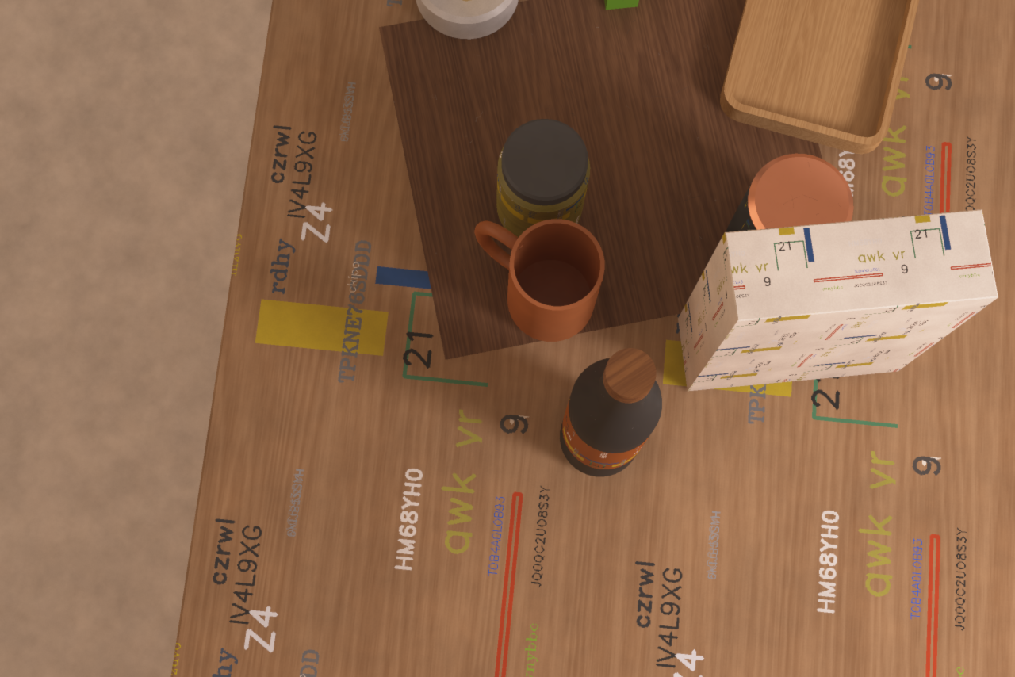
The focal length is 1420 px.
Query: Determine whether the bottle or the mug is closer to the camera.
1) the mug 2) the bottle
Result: 2)
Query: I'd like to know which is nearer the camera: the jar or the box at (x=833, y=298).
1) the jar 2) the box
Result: 2)
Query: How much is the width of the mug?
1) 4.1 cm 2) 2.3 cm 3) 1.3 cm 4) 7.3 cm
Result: 4)
